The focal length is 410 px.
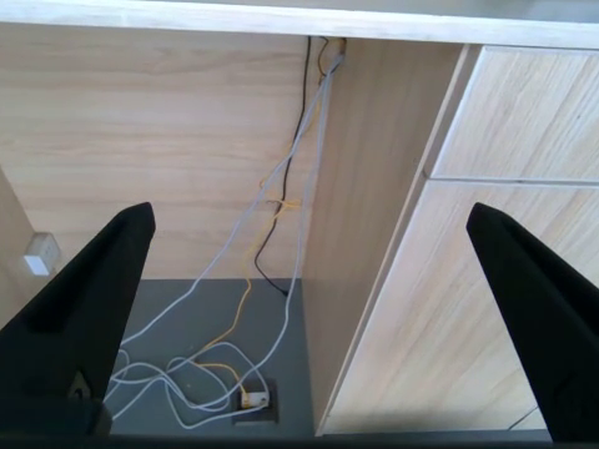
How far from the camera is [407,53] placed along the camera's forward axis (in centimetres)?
47.2

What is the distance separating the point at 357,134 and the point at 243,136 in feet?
1.269

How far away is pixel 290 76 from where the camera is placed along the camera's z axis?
2.944 feet

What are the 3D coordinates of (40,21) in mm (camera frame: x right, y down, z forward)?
(-177, -139, 289)

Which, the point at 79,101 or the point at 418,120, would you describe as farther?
the point at 79,101

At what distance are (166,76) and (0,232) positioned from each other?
0.568m

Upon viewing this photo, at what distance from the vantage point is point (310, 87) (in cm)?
90.0

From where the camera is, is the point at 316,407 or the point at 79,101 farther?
the point at 316,407

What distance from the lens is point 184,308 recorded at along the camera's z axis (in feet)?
4.181

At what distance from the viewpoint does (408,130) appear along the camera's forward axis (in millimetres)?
454

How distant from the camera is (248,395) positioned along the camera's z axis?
1.119m

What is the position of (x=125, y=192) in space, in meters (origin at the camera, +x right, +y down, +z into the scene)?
(-0.452, -0.079, 1.094)

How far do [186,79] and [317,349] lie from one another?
0.688 meters

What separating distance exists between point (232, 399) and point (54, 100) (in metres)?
0.841

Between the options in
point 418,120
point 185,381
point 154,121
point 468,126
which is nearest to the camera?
point 468,126

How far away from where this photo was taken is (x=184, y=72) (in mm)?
882

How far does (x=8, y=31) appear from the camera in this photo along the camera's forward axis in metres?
0.803

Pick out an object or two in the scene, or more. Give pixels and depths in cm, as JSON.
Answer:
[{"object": "drawer", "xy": [567, 112], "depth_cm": 36.9}]
